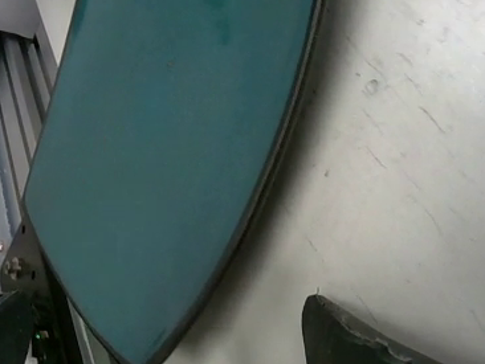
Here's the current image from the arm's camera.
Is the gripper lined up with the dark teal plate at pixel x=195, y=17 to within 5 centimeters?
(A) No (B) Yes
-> B
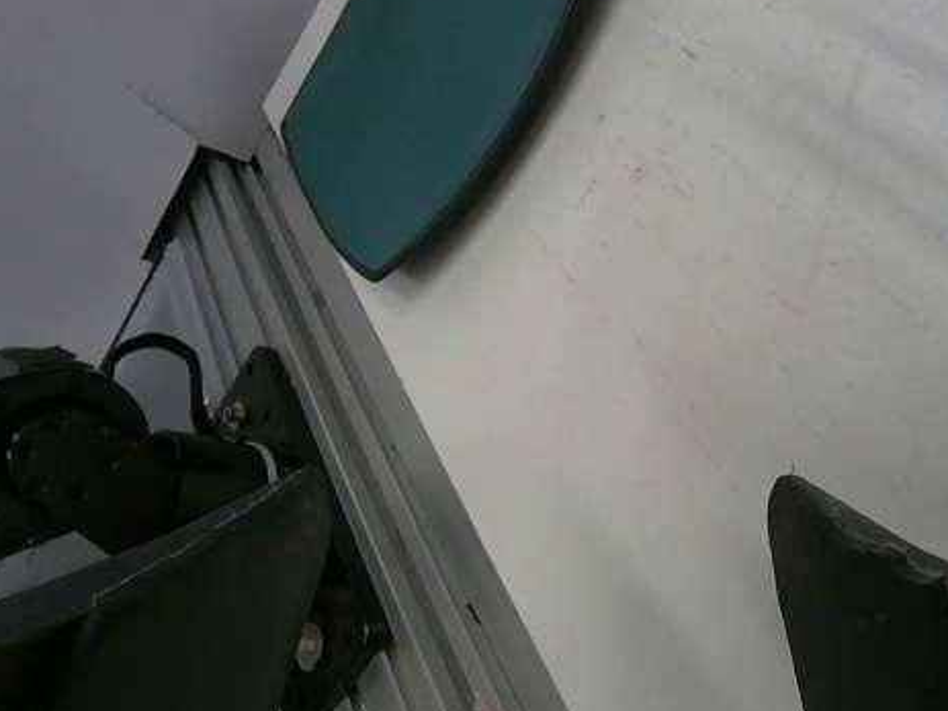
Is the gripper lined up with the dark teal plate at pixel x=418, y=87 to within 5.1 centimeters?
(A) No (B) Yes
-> A
